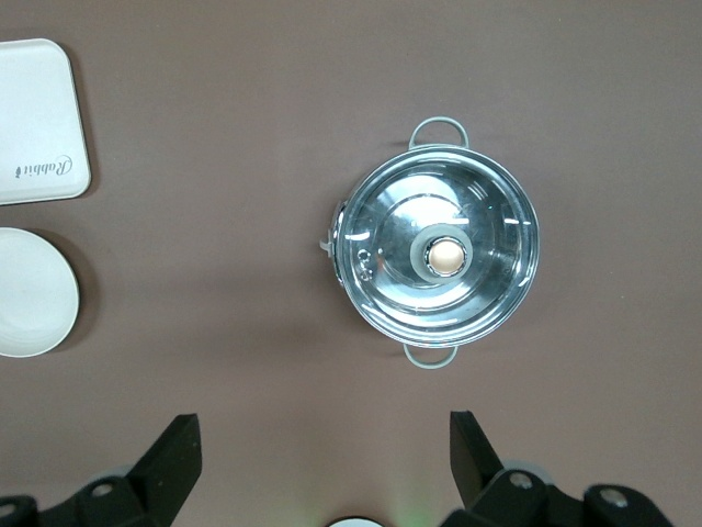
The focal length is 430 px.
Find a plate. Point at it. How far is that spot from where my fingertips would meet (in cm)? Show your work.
Where the fingertips would meet: pixel (325, 420), depth: about 16.4 cm
Plate: pixel (40, 299), depth: about 65.1 cm
Ahead = object depth - fingertip depth = 65.1 - 16.4 = 48.7 cm
Right of the fingertips: about -47.5 cm
Down from the fingertips: about -0.7 cm
Distance = sqrt(ahead^2 + right^2 + down^2) = sqrt(48.7^2 + (-47.5)^2 + (-0.7)^2) = 68.0 cm
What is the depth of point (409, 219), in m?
0.595
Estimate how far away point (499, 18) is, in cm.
58.5
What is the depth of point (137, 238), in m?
0.639
